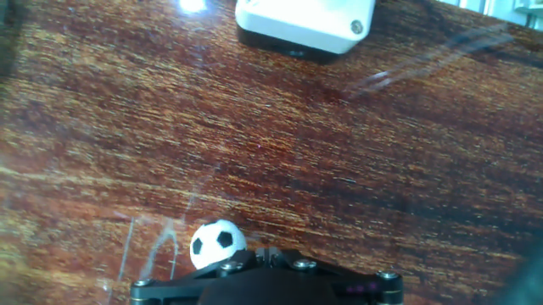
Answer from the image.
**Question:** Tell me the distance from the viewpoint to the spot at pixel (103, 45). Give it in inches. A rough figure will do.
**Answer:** 10 inches

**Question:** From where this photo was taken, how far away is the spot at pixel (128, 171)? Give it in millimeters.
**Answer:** 258 millimeters

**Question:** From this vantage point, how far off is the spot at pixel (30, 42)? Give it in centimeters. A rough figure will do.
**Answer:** 25 centimeters

